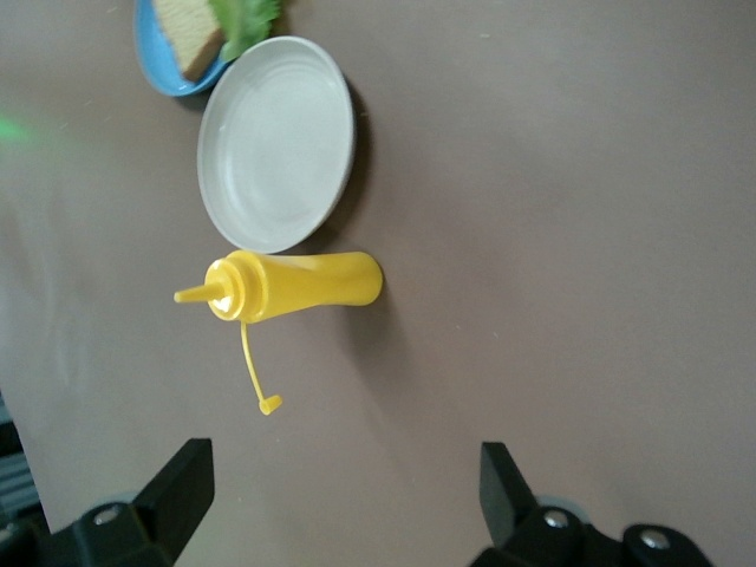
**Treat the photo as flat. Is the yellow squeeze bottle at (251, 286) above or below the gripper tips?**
above

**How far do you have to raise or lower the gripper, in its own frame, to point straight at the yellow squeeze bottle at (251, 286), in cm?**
4.6 cm up

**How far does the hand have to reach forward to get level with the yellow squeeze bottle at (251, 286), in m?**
0.121 m

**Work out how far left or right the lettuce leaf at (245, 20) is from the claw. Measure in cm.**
11.5 cm to the left

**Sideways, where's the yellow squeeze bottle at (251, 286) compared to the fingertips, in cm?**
6.7 cm to the left

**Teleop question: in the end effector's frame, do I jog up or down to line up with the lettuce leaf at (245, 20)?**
up

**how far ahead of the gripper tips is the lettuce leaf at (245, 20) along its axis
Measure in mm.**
302 mm

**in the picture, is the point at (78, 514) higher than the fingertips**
no

